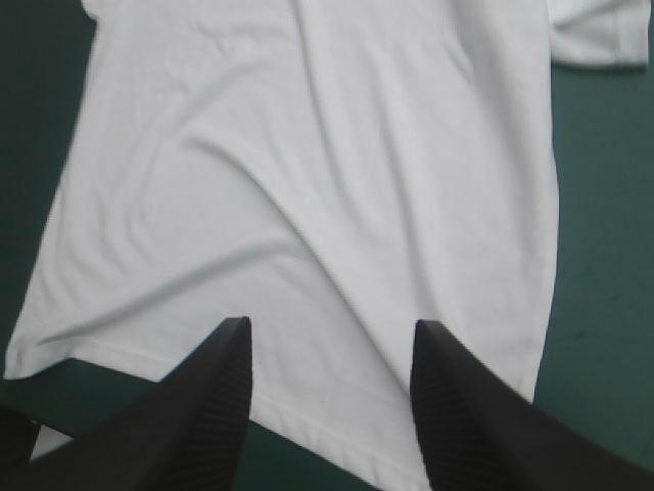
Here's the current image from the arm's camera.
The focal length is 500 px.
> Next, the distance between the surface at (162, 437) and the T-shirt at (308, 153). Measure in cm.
Close to 38cm.
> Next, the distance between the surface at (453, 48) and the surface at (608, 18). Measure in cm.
Close to 11cm.
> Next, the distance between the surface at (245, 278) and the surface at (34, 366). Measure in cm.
Close to 23cm.
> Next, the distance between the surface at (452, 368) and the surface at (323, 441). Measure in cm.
Close to 32cm.
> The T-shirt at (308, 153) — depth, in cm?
Looks like 44cm.
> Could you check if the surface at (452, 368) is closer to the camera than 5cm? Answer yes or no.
no
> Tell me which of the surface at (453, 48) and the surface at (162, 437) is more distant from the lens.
My answer is the surface at (453, 48).
